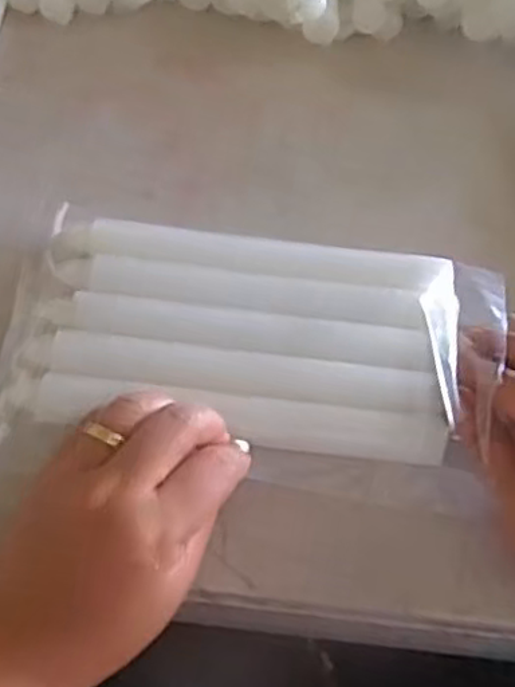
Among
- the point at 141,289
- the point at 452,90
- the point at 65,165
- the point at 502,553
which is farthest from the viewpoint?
the point at 452,90

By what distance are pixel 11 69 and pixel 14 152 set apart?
0.237ft

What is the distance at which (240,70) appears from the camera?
0.515 metres

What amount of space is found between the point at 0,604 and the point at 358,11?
1.310 ft

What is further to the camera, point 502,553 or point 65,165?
point 65,165

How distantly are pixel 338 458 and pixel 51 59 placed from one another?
0.321 metres

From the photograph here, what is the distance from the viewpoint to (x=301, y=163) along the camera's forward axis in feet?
1.564

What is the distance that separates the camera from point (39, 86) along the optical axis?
0.498 m

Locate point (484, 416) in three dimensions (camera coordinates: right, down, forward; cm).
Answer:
(9.9, 3.1, 36.0)

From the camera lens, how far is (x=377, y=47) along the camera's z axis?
534mm

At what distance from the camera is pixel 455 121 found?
1.646 feet

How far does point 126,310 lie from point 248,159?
0.448 ft

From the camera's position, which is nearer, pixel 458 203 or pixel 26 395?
pixel 26 395

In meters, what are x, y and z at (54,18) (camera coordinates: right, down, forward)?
(-0.134, -0.216, 0.524)

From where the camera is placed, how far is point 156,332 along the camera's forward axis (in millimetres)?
394

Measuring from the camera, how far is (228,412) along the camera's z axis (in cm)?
37.4

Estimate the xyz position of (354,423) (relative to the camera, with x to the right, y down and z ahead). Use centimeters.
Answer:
(4.4, 3.5, 37.0)

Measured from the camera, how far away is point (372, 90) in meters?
0.515

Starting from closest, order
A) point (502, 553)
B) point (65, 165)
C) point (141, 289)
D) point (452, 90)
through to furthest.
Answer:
1. point (502, 553)
2. point (141, 289)
3. point (65, 165)
4. point (452, 90)

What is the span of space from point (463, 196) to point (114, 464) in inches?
10.65

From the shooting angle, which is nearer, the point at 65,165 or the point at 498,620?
the point at 498,620

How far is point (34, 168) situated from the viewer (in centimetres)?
46.1

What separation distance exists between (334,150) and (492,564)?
9.92 inches
